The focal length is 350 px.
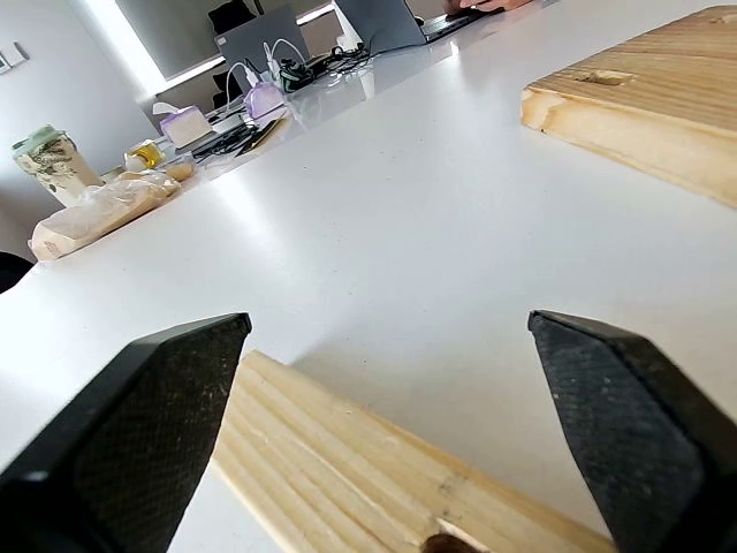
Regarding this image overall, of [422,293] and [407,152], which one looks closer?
[422,293]

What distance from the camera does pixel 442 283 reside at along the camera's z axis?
6.07 inches

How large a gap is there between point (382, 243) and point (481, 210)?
2.18 inches

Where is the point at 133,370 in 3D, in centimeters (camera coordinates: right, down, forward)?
(-4.2, 1.2, 6.0)

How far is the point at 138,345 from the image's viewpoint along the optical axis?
66 mm

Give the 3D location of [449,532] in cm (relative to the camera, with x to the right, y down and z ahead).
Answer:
(1.5, 4.9, 7.3)

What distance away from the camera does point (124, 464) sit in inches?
2.16

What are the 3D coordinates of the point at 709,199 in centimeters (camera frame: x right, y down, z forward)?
(13.2, -4.0, 13.8)

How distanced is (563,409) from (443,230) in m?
0.120

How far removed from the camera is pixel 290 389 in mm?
118

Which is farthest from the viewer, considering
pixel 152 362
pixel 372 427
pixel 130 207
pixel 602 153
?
pixel 130 207

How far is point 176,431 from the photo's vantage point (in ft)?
0.220

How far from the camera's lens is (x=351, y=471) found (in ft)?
0.297

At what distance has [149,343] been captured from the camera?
66 mm

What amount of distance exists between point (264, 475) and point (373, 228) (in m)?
0.147

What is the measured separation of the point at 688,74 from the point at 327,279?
212 mm

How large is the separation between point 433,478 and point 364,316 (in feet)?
0.278

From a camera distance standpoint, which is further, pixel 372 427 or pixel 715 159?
pixel 715 159

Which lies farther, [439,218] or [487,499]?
[439,218]

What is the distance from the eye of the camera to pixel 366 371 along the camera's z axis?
13.4 cm

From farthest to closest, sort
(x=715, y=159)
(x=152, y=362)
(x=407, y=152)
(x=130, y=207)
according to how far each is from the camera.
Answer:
(x=130, y=207) → (x=407, y=152) → (x=715, y=159) → (x=152, y=362)

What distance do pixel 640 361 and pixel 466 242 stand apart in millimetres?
114

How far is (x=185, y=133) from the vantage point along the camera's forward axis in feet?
2.453
